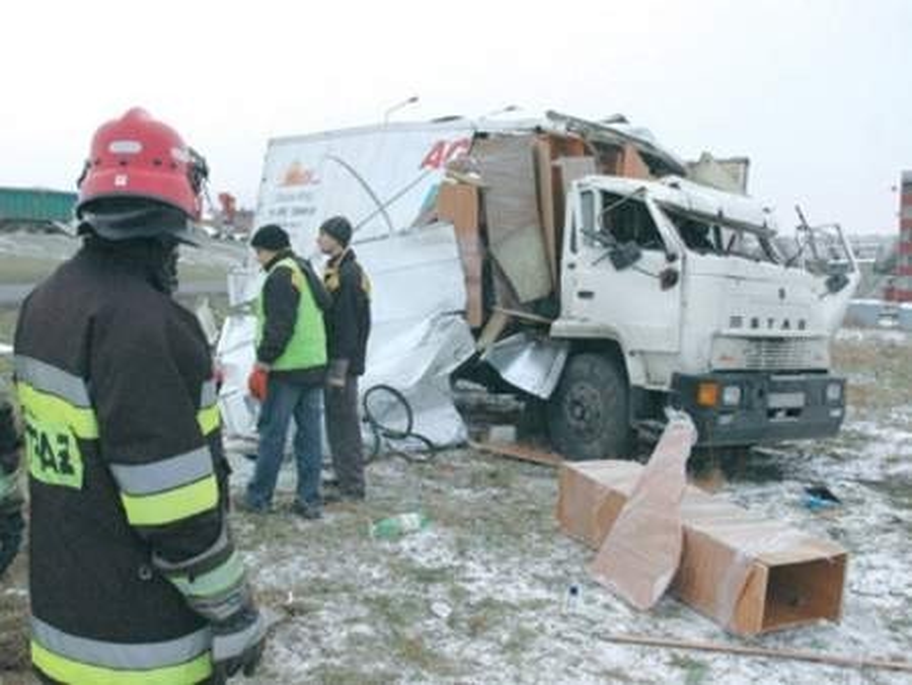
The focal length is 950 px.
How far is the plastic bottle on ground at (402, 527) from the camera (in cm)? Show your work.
Endpoints: (370, 534), (426, 518)
True size: about 34.4 cm
Size in pixels = sqrt((426 - 370)^2 + (534 - 518)^2) = 58 px
Depth = focal length * true size / size in pixels = 950 * 34.4 / 58 = 563.4 cm
